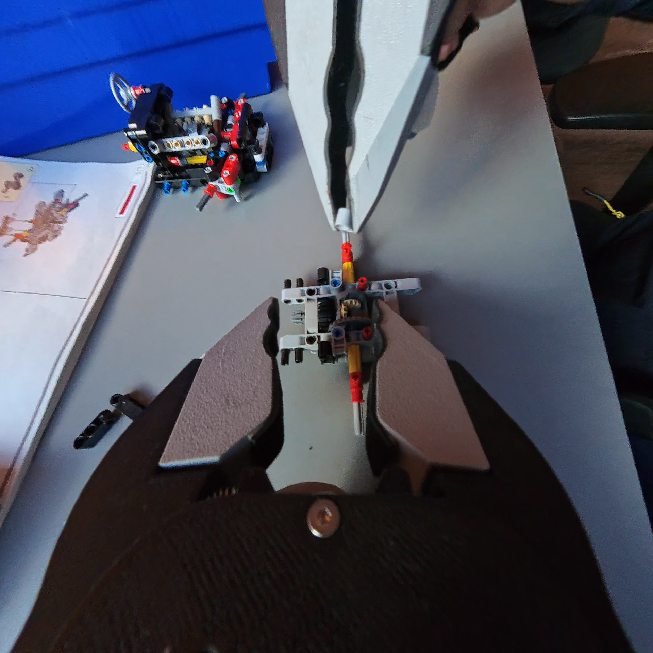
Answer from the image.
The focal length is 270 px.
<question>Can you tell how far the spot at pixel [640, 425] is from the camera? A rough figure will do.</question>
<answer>18 cm</answer>
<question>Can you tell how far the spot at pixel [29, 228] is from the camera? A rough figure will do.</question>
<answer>22 cm</answer>
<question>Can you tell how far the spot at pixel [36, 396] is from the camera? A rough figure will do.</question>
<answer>17 cm</answer>
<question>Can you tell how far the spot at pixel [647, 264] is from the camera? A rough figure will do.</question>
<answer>20 cm</answer>
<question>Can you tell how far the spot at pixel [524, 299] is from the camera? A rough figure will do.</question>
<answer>18 cm</answer>
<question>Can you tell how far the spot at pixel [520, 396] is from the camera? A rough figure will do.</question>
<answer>16 cm</answer>
